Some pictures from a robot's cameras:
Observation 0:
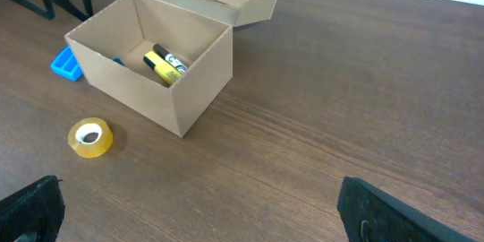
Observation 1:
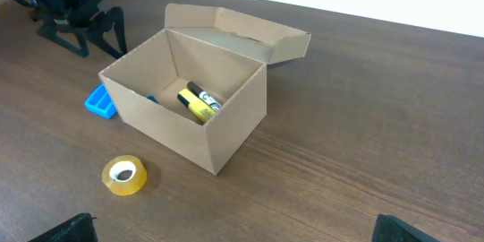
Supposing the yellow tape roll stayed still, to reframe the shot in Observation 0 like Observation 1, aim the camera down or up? Up.
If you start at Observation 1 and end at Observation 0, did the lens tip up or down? Down.
